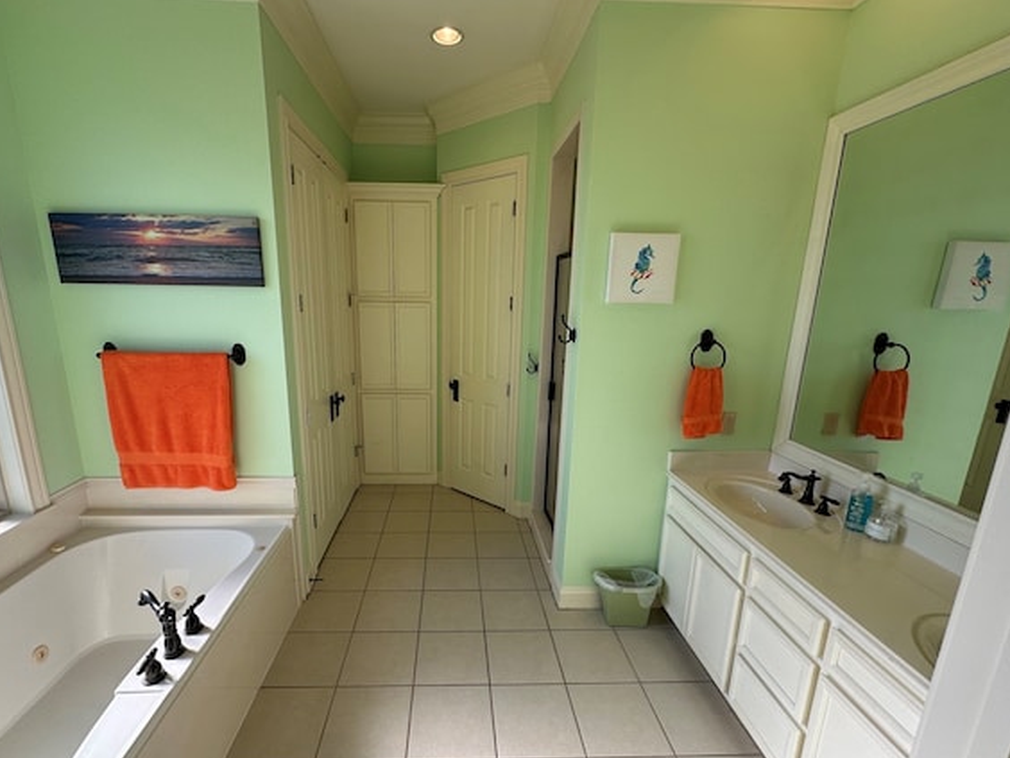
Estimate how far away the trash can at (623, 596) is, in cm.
210.2
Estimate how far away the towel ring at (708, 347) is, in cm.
194.8
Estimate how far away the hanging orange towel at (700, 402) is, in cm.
191.5
